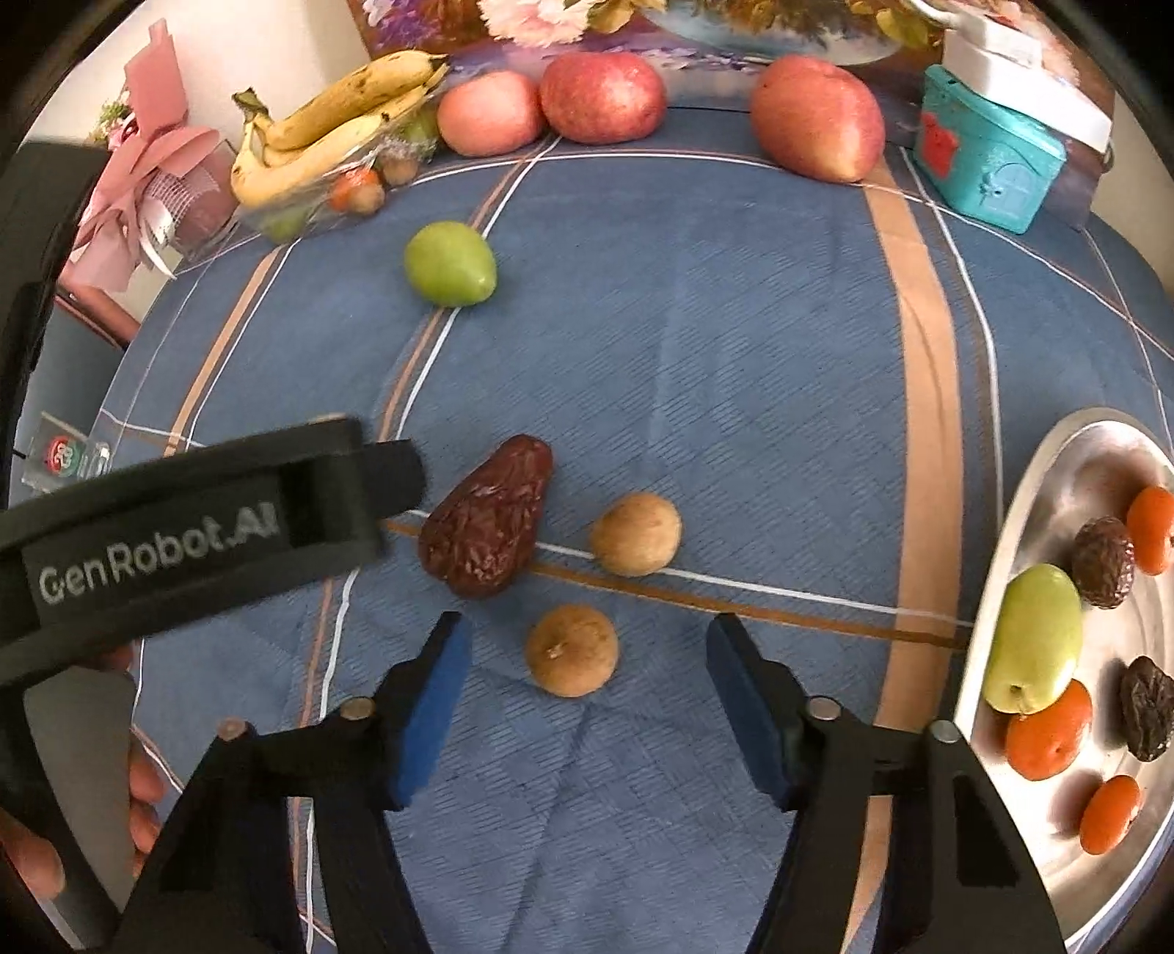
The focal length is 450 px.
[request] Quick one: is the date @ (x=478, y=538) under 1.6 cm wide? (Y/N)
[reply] N
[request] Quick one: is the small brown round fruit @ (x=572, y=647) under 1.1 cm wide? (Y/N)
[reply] N
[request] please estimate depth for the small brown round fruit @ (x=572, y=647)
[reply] About 11.6 cm
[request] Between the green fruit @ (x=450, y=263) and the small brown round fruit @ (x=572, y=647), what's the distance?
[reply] About 15.9 cm
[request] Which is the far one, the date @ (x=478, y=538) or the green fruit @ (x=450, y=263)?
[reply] The green fruit
